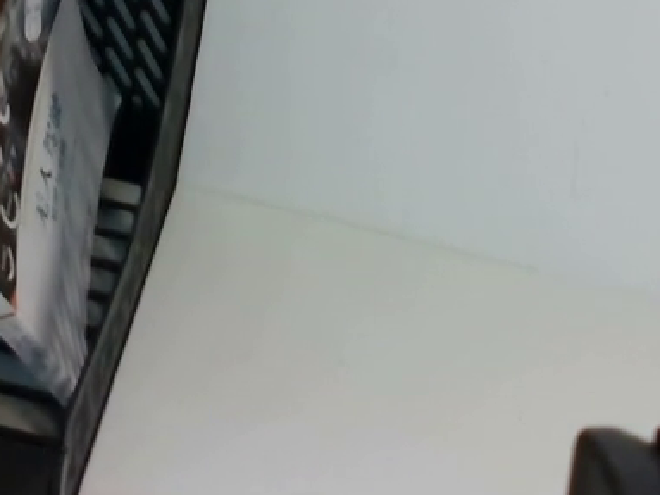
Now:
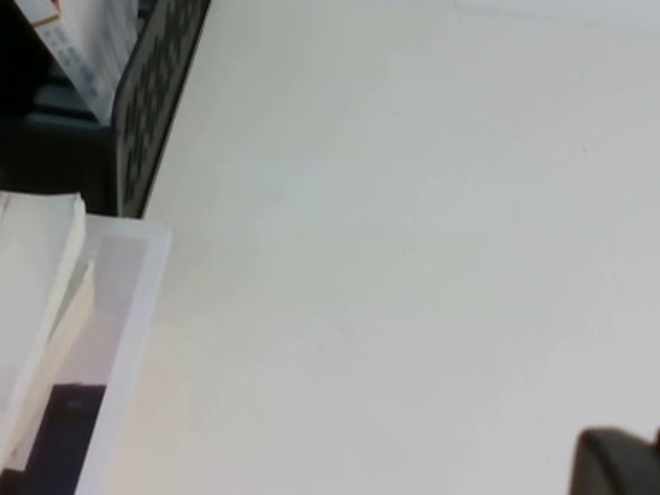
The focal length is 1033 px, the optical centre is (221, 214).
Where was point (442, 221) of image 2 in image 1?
[378, 493]
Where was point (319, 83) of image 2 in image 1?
[267, 323]
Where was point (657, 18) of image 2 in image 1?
[594, 267]
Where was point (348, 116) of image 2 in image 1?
[293, 363]
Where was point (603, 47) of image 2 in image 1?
[542, 293]
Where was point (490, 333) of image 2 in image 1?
out of view
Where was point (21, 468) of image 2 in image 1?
out of view
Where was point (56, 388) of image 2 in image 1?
out of view
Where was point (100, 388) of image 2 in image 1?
out of view
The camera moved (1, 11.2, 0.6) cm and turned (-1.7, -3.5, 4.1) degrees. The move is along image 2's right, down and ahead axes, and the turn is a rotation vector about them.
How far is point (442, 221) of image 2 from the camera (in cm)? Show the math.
Same point in image 1: (378, 493)
Lens distortion: small
With the camera's turn undone = (378, 493) rotated by (1.7, 3.5, -4.1) degrees = (460, 449)
Parallax in y = 449 - 221 = 228 px
Pixels from centre = 449 - 214 = 235 px
Depth = (focal length × move down - pixels from centre × move ahead) / parallax = (1033 × 11.2 - 235 × 0.6) / 228 = (11569.6 - 141) / 228 = 11428.6 / 228 = 50.1 cm
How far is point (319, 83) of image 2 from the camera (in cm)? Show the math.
Same point in image 1: (267, 323)
Lens distortion: small
With the camera's turn undone = (267, 323) rotated by (1.7, 3.5, -4.1) degrees = (337, 287)
Parallax in y = 287 - 83 = 204 px
Pixels from centre = 287 - 214 = 73 px
Depth = (focal length × move down - pixels from centre × move ahead) / parallax = (1033 × 11.2 - 73 × 0.6) / 204 = (11569.6 - 43.8) / 204 = 11525.8 / 204 = 56.5 cm
